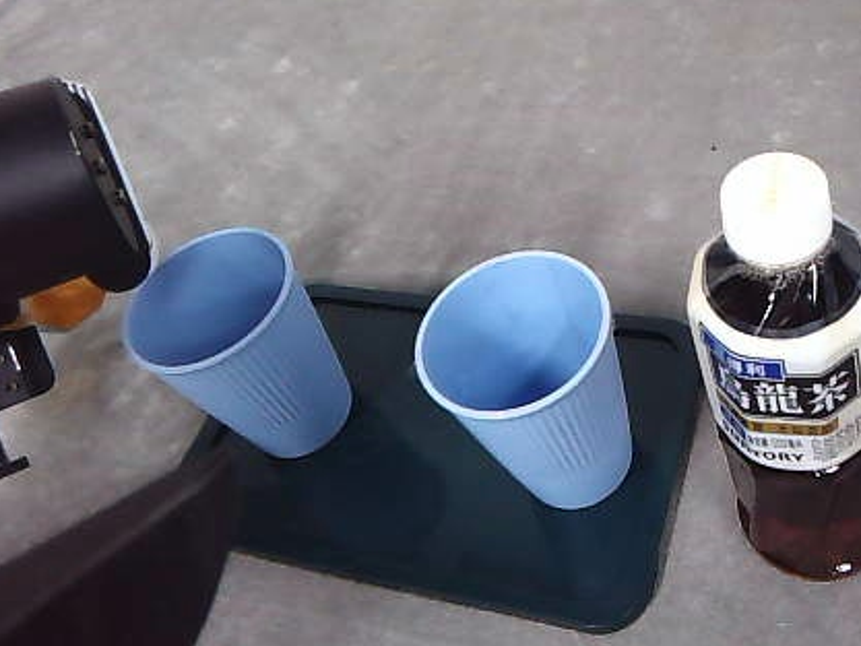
Sorting the white cap at [777, 211] and the blue cup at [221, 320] by pixel row counted from the top, smallest first, which ends up first in the list: the white cap at [777, 211] or the blue cup? the white cap
Does hugging the right side of the frame give less or more clearance from the blue cup than hugging the left side? more
Which is horizontally closer to the left edge of the image, the blue cup or the white cap at [777, 211]? the blue cup
Which side of the image centre has room free of the bottle at [785, 294], right or left? left
